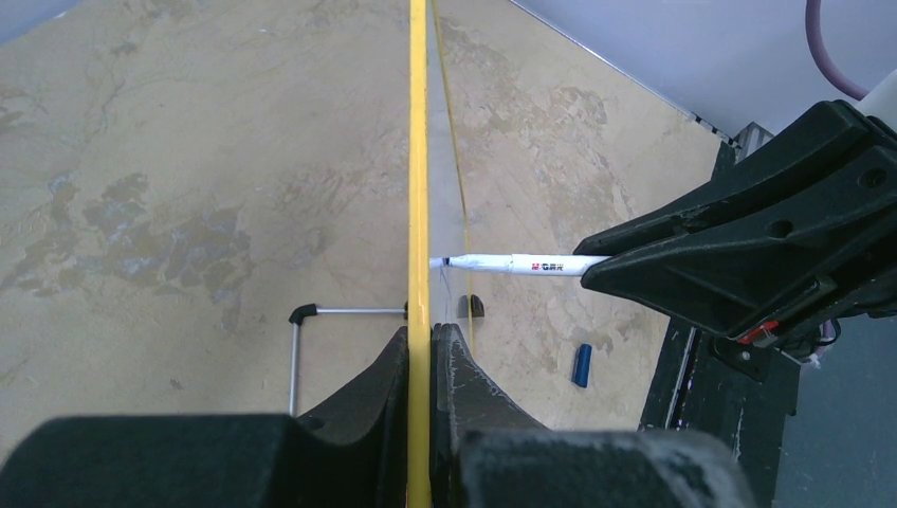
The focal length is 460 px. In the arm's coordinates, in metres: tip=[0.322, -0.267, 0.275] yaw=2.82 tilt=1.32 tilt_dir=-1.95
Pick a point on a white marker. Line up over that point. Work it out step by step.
White marker: pixel (506, 264)
Going straight down, the gripper lands at: (431, 332)
Error right in the image ≈ 0.040 m
Error up in the image ≈ 0.047 m
Image right, in the arm's axes = (cos(yaw), sin(yaw)) = (cos(2.82), sin(2.82)) = (-0.949, 0.316)
Image up, in the arm's axes = (-sin(yaw), cos(yaw)) = (-0.316, -0.949)
Move = error right × image right + error up × image up = 0.040 × (-0.949, 0.316) + 0.047 × (-0.316, -0.949) = (-0.053, -0.032) m
Target = tip + move = (0.322, -0.267) + (-0.053, -0.032) = (0.269, -0.299) m
Distance to move = √((-0.053)² + (-0.032)²) = 0.062 m
Lined up before moving (within 0.02 m)? 0.062 ≥ 0.02, so no
